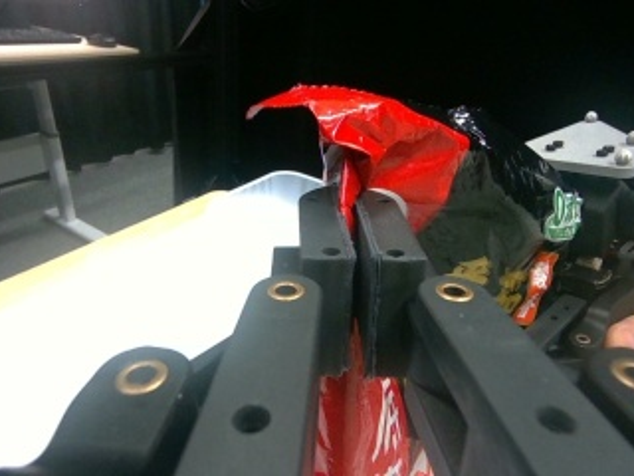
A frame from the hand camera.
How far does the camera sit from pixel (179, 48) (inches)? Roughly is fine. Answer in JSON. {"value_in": 52}
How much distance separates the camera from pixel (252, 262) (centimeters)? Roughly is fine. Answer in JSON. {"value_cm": 47}
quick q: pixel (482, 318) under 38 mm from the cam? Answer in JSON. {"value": false}
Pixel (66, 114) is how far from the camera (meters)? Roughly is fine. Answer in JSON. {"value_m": 2.11}
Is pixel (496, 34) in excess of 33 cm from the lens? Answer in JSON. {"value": true}
